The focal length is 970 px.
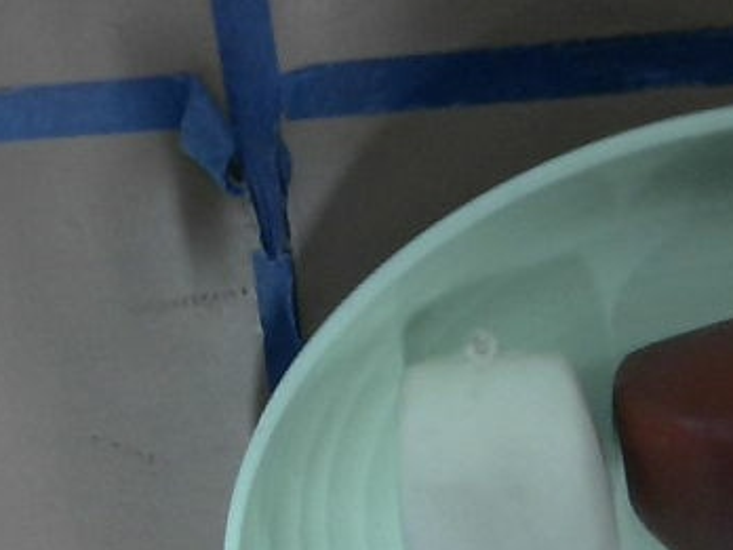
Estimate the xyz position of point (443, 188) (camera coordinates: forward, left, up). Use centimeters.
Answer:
(17.8, -1.4, 1.6)

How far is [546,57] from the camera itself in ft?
0.55

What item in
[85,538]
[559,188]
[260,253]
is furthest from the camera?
[85,538]

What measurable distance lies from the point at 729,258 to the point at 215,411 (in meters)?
0.10

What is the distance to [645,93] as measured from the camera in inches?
6.69

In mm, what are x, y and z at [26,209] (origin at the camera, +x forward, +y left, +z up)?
(181, 64, 12)

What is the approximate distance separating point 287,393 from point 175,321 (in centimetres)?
3.7

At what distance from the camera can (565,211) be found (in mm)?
170

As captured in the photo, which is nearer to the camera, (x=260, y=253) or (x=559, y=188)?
(x=559, y=188)

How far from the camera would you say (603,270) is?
0.18m

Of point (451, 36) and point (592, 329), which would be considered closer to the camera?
point (451, 36)

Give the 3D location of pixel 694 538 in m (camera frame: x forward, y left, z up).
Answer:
(0.169, -0.056, -0.045)

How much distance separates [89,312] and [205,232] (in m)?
0.03

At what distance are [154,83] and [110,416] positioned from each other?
0.07m

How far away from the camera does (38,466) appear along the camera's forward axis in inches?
8.20

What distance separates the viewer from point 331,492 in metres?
0.20

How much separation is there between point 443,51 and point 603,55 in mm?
27

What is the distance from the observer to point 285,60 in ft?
0.55

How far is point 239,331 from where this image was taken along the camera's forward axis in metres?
0.19

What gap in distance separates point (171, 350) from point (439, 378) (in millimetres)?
56

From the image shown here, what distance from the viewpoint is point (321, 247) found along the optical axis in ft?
0.60

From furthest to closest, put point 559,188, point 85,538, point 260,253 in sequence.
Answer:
point 85,538
point 260,253
point 559,188

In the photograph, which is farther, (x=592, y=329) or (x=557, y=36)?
(x=592, y=329)
